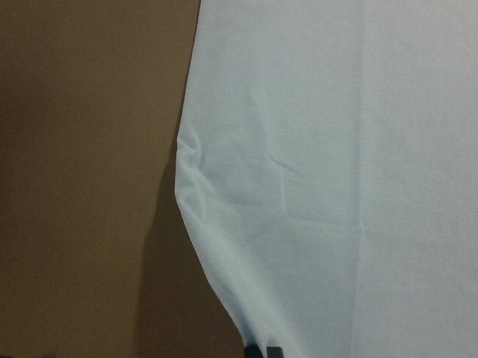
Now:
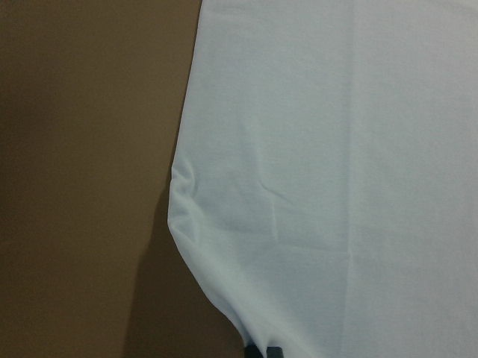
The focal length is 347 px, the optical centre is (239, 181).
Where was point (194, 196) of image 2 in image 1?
[200, 168]
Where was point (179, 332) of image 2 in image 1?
[186, 305]
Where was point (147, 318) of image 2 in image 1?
[153, 291]
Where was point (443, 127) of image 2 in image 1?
[457, 99]
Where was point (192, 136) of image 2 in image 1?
[197, 106]
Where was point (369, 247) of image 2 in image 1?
[381, 221]
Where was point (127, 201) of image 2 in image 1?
[131, 172]
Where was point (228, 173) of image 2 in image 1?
[235, 144]
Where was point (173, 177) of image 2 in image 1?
[179, 147]
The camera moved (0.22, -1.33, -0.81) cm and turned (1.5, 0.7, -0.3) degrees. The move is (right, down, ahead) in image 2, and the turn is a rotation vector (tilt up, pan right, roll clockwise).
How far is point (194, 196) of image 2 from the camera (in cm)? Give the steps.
Match in image 1: (200, 168)
Lens distortion: small
With the camera's turn undone = (200, 168) rotated by (-1.5, -0.7, 0.3) degrees = (196, 177)
Shift in y = 177 - 196 = -19 px
Pixels from centre = 177 - 181 = -4 px
Depth = (focal length * move down - pixels from centre * move ahead) / shift = (347 * (-1.33) - (-4) * (-0.81)) / (-19) = (-461.51 - 3.24) / (-19) = -464.75 / (-19) = 24.5 cm
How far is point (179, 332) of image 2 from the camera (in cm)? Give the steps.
Match in image 1: (186, 305)
Lens distortion: small
With the camera's turn undone = (186, 305) rotated by (-1.5, -0.7, 0.3) degrees = (180, 315)
Shift in y = 315 - 332 = -17 px
Pixels from centre = 315 - 181 = 134 px
Depth = (focal length * move down - pixels from centre * move ahead) / shift = (347 * (-1.33) - 134 * (-0.81)) / (-17) = (-461.51 - (-108.54)) / (-17) = -352.97 / (-17) = 20.8 cm
